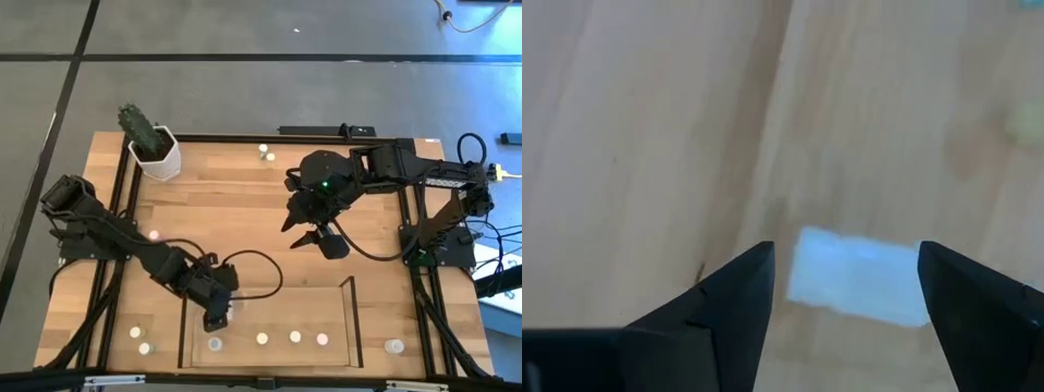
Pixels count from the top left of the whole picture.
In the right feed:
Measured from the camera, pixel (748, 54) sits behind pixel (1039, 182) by 3.9 cm.
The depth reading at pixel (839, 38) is 18.0 cm.
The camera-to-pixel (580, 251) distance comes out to 20.4 cm.
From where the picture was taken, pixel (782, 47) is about 17.8 cm away.
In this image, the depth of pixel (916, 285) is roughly 14.8 cm.
